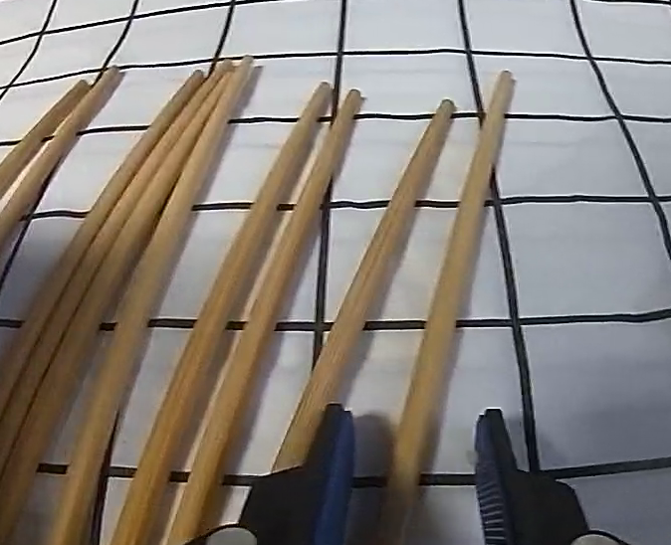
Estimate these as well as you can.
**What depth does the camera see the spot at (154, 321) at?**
149 mm.

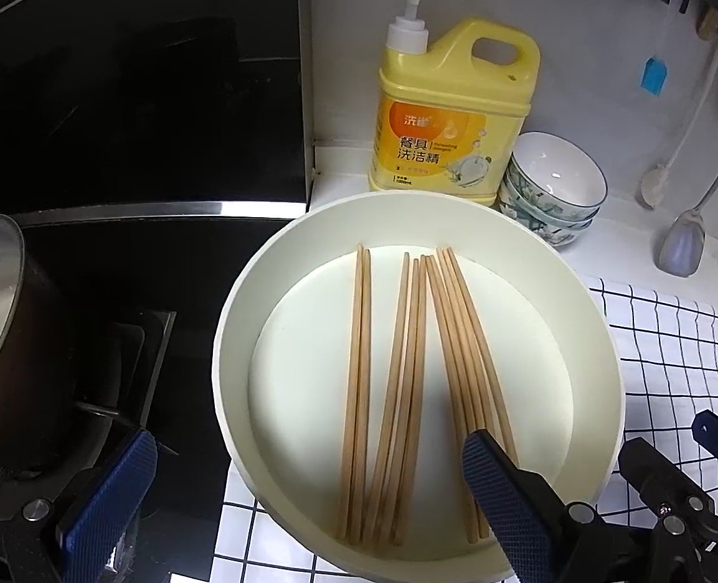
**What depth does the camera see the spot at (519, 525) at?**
72 mm.

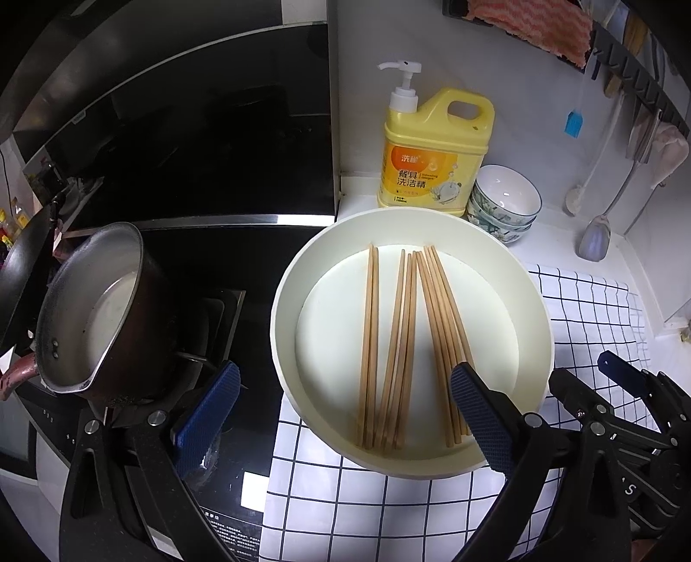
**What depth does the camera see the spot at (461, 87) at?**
268 mm.

